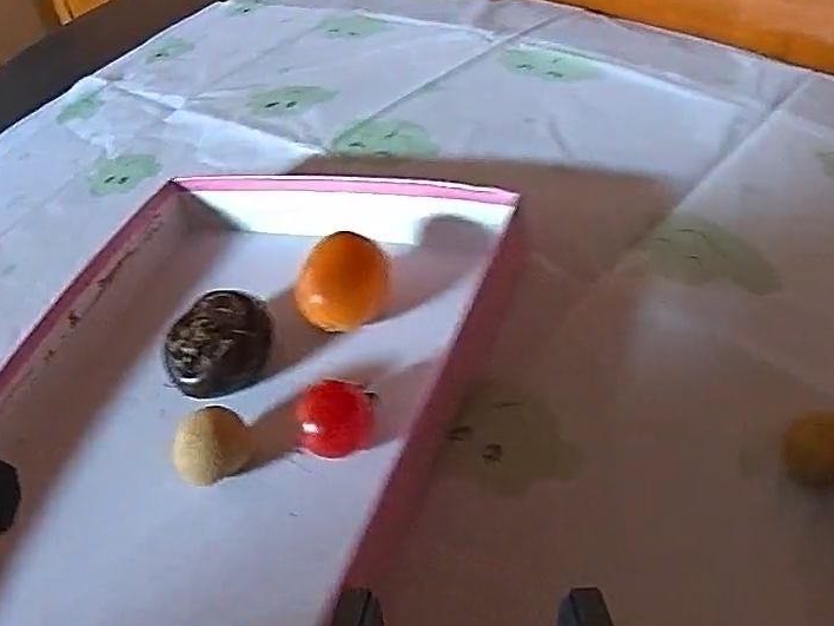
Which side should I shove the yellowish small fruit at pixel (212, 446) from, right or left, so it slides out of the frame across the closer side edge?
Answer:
right
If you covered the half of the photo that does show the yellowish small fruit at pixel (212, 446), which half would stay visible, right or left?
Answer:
right
